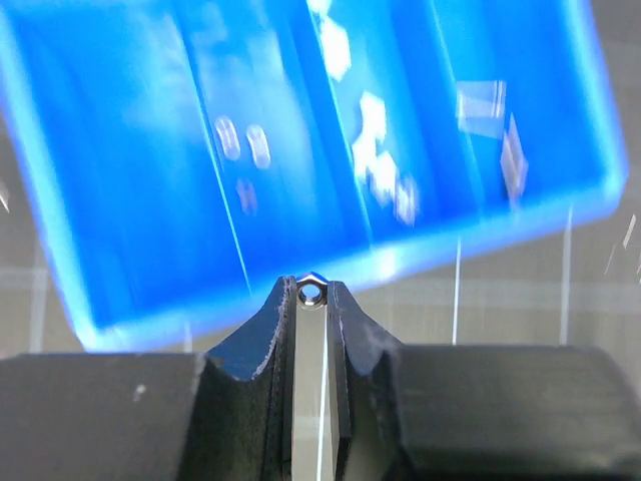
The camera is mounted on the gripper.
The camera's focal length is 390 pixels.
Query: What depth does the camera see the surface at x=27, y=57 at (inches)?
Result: 8.4 inches.
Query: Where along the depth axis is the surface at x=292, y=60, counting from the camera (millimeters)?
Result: 301 millimeters.
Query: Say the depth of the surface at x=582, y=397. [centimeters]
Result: 3.2 centimeters.
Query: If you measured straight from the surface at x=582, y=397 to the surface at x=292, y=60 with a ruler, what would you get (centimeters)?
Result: 31.2 centimeters.
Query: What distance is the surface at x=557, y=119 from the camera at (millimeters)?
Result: 281 millimeters.
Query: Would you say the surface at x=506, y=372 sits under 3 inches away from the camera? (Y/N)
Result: Y.
